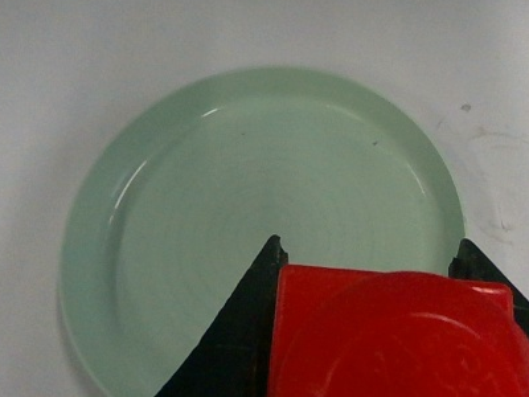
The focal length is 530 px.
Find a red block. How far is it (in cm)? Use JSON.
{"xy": [397, 355], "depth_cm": 5.8}
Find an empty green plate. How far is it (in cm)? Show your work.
Pixel: (265, 203)
Edge pixels: (59, 295), (422, 131)
Apparent size = sqrt((422 - 59)^2 + (295 - 131)^2) = 398 px
Actual size: about 18.5 cm
Depth = focal length * actual size / apparent size = 530 * 18.5 / 398 = 24.6 cm
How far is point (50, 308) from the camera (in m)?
0.24
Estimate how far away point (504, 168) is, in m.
0.28
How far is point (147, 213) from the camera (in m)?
0.26
